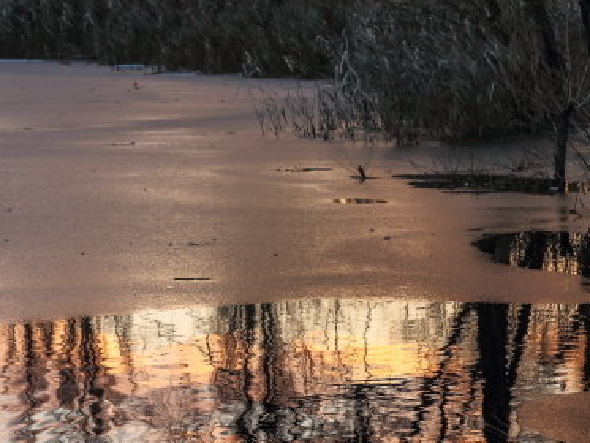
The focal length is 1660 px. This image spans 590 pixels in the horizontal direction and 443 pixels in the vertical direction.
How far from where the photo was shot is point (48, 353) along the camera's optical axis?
5423 millimetres

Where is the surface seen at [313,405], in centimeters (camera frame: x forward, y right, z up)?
(476, 5, -53)

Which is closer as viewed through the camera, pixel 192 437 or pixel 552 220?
pixel 192 437

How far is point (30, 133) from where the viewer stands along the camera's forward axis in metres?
13.4

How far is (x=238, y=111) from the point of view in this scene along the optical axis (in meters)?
15.3

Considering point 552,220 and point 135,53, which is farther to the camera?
point 135,53

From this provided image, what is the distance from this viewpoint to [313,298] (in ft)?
21.1

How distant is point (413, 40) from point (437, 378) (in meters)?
7.88

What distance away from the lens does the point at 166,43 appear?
22.3 meters

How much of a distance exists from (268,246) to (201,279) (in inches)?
37.1

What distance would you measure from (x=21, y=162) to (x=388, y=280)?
197 inches

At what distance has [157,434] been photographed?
441 cm

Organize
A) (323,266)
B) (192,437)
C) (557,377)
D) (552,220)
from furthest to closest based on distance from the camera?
(552,220)
(323,266)
(557,377)
(192,437)

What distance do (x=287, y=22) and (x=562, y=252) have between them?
39.2 ft

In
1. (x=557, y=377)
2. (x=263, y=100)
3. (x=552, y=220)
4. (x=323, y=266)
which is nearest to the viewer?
(x=557, y=377)

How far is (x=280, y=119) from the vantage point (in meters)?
14.3

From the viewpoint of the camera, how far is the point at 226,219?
8.60m

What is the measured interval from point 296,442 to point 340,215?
4.38 m

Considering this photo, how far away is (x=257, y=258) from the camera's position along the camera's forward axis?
7.36m

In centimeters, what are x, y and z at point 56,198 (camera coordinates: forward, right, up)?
(936, -135, 13)

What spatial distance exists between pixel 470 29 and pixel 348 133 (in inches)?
60.6

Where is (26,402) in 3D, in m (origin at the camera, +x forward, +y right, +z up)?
(4.76, -0.78, -0.52)

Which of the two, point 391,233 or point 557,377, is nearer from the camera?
point 557,377
